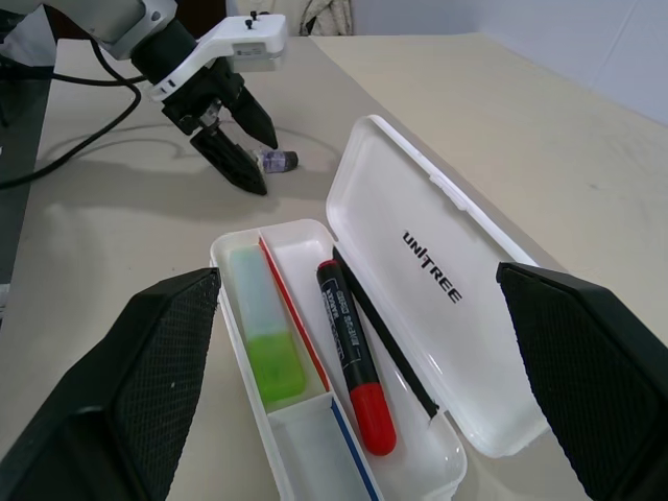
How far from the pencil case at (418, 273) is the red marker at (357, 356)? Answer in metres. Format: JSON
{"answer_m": 0.061}

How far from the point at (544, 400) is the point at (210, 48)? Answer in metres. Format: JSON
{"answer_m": 0.305}

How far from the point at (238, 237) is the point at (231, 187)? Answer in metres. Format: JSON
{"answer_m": 0.086}

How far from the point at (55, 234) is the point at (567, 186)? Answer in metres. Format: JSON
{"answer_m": 0.486}

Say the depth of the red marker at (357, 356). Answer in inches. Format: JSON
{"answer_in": 9.3}

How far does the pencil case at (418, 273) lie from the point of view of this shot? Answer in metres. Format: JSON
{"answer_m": 0.249}

